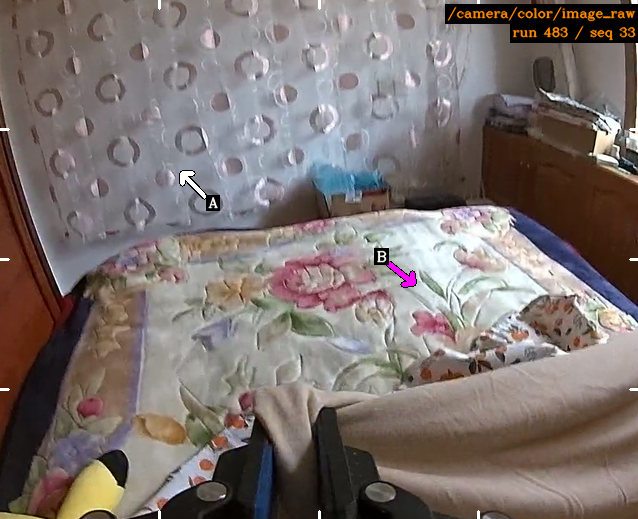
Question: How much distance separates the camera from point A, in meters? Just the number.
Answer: 1.634

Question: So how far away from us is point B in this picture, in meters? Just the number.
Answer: 0.885

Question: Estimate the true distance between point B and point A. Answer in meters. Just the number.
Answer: 1.218

